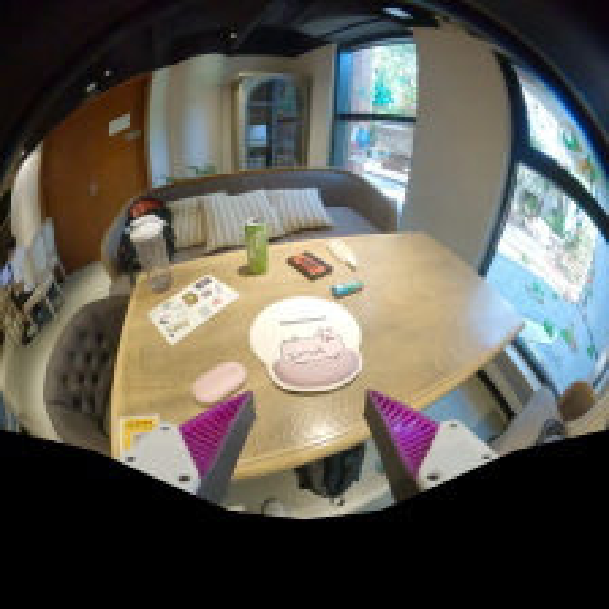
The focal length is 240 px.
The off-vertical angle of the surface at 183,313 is 90°.
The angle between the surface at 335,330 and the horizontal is 1°.
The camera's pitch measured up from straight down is 49°.
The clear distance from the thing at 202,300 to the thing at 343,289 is 22.8 cm.
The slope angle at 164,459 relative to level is 39°.
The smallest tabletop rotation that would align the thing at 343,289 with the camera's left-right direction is 23°.
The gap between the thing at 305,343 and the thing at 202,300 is 8.5 cm.
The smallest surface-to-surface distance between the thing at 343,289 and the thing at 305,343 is 2.5 cm.
